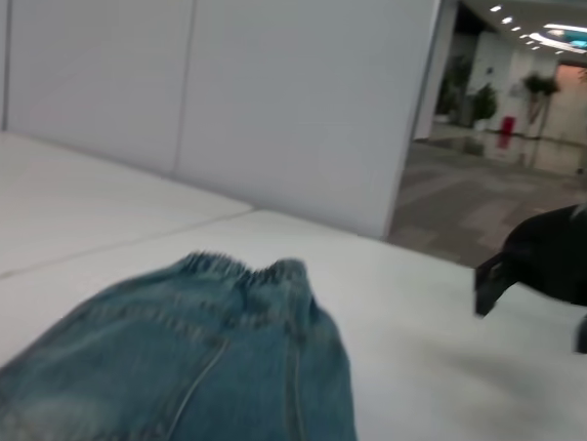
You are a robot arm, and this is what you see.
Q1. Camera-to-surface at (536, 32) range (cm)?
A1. 558.5

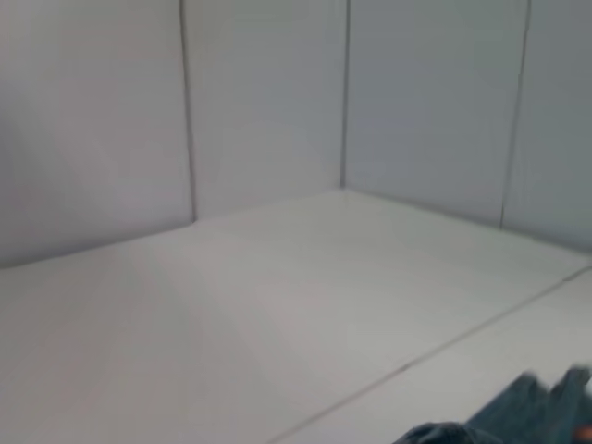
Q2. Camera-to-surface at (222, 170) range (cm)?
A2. 110.0

